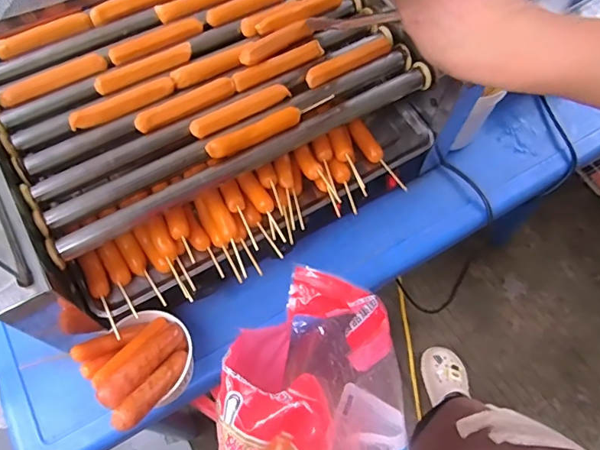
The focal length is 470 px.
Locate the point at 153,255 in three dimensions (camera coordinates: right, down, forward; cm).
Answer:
(-16.4, 3.4, 51.8)

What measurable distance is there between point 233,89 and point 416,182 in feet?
1.05

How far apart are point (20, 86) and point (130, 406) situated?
37.5 cm

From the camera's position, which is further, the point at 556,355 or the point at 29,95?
the point at 556,355

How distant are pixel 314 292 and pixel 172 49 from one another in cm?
33.4

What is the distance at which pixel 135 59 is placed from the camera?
0.56 m

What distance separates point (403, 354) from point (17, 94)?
1.06 m

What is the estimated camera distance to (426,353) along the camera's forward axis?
4.082 ft

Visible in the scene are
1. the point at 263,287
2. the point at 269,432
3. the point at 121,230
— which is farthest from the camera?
the point at 263,287

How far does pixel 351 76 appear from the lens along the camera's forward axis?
60.4 cm

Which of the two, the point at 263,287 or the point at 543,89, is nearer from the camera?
the point at 543,89

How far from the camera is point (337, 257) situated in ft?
2.15

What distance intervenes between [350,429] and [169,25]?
0.50 meters

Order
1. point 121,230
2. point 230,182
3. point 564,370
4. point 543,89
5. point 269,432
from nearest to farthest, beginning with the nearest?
point 543,89 → point 269,432 → point 121,230 → point 230,182 → point 564,370

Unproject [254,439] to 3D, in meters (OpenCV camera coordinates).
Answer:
(-0.039, 0.181, 0.392)

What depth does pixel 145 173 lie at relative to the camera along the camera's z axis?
519 millimetres

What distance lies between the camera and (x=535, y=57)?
0.32 metres

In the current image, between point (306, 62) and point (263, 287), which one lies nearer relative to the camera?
point (306, 62)

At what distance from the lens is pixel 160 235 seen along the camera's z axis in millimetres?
514

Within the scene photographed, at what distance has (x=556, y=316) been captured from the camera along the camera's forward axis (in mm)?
1347

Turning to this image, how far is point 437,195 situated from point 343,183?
0.20m

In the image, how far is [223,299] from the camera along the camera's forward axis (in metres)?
0.64

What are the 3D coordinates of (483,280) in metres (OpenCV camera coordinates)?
(0.532, 0.160, 1.369)
